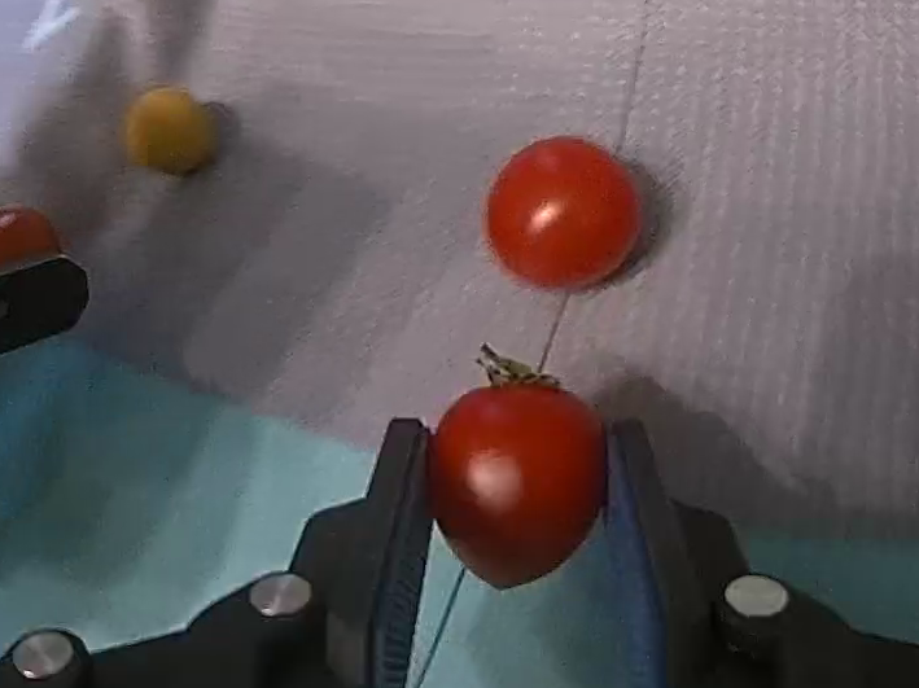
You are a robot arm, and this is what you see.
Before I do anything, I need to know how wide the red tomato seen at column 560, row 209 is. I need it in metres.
0.031
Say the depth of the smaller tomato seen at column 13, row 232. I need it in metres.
0.156
